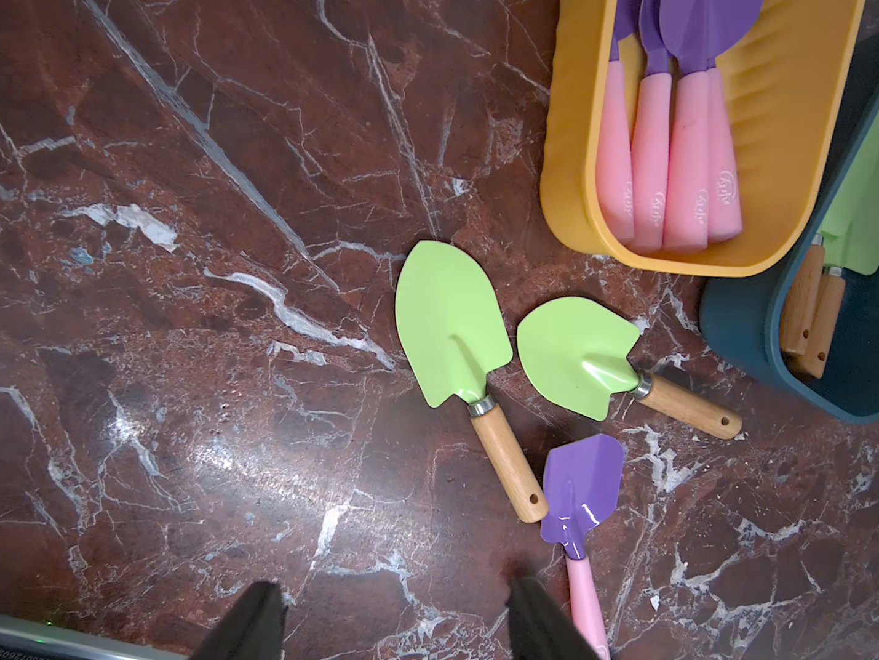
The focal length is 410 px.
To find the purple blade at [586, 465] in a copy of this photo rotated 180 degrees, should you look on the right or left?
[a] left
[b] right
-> a
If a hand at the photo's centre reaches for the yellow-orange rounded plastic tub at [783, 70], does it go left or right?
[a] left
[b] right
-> b
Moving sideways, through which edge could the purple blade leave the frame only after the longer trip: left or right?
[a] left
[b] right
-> a
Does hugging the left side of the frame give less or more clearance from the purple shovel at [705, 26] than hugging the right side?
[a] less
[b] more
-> b
